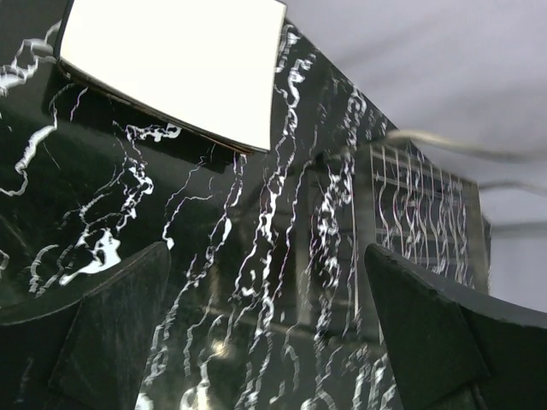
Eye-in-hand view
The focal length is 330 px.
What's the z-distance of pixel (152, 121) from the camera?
34.8 cm
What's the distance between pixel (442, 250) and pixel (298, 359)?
44.1 cm
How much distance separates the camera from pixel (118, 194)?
31.7 cm
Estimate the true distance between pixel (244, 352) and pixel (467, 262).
54.5 cm
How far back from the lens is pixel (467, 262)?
69.6 cm
